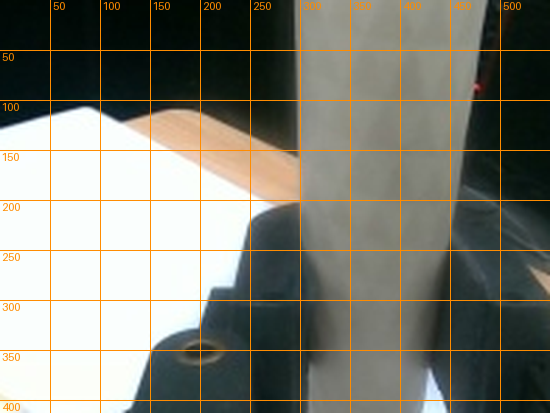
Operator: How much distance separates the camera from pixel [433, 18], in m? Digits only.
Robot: 0.067
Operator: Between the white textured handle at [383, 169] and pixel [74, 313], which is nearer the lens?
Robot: white textured handle at [383, 169]
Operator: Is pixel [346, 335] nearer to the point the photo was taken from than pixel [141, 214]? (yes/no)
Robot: yes
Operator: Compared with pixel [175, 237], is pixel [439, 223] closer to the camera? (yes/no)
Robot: yes
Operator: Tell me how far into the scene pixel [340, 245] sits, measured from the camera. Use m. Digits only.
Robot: 0.083
